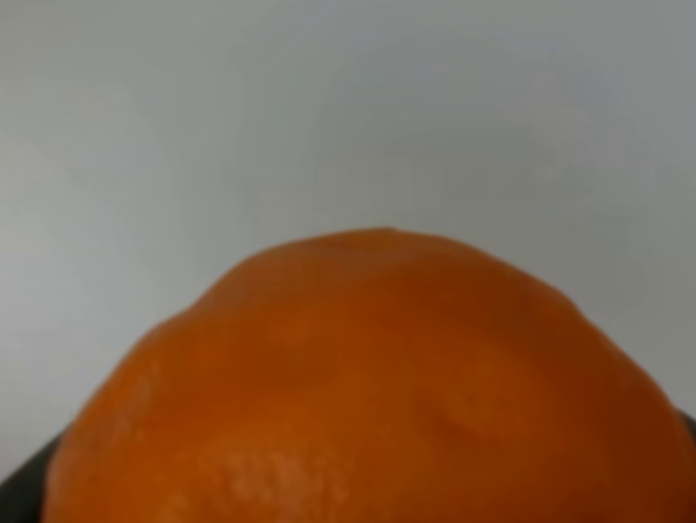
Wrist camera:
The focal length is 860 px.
> Say how far the spot at x=633, y=186 is from the spot at x=546, y=165. In millimeters, please. Format: JSON
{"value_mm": 22}
> Tell me the distance from the viewpoint to the spot at x=411, y=217. In millimeters, please. Format: JSON
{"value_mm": 200}
> What's the depth of the spot at x=546, y=165 in this frame in millimeters? Format: JSON
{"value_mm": 199}
> Report the depth value at the spot at x=187, y=293. In millimeters, please. Format: JSON
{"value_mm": 199}
> what is distance of the spot at x=546, y=243 to the camera
In millimeters, please. Format: JSON
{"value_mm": 203}
> So how far away from us is the spot at x=633, y=186 in this picture in millimeters? Format: JSON
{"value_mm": 202}
> Compute the depth of the spot at x=636, y=71 in camera coordinates. In millimeters, please. Format: JSON
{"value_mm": 196}
